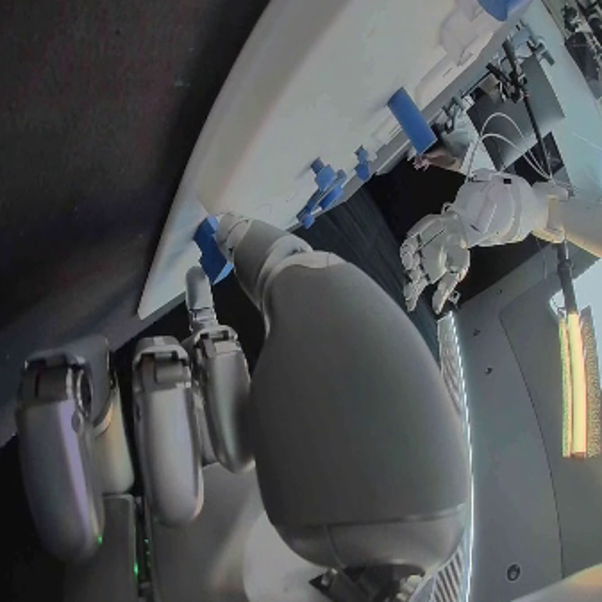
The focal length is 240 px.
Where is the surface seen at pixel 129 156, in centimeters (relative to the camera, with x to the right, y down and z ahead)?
(-5.4, -3.9, 6.0)

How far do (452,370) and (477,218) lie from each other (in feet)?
7.929

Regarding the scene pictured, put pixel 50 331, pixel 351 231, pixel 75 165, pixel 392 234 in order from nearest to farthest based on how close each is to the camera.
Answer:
1. pixel 75 165
2. pixel 50 331
3. pixel 351 231
4. pixel 392 234

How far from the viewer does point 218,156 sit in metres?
0.079

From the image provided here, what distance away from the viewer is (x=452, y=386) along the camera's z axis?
207.0 cm

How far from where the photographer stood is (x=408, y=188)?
245.6 cm

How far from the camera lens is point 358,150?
0.250 metres

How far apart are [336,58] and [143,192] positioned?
0.081 m

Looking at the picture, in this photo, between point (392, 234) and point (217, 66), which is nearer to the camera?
point (217, 66)

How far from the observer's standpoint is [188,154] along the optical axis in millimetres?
85

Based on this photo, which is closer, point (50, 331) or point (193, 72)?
point (193, 72)

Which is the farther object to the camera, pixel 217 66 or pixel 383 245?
pixel 383 245

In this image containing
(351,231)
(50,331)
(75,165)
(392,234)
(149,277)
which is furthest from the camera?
(392,234)

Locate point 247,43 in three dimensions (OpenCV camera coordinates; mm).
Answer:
(-14, -65, 58)

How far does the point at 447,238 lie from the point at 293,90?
14.92 inches

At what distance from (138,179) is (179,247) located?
5.6cm

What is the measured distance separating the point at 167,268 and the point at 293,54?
4.74 inches

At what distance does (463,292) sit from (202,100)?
3.683m

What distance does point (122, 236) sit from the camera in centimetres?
8.6

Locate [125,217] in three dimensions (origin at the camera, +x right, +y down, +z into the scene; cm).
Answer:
(-7.0, -2.9, 8.0)

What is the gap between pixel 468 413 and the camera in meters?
1.748

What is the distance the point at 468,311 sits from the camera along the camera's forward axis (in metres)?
2.744

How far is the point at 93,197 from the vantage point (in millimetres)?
58
